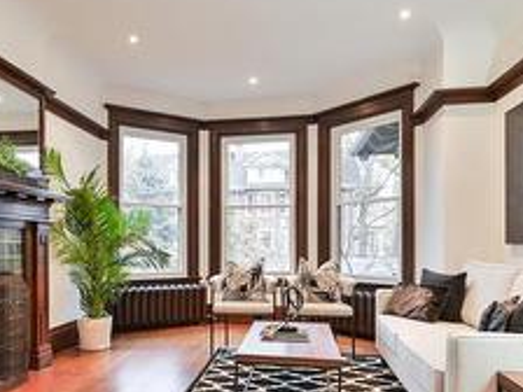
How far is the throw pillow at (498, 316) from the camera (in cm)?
290.6
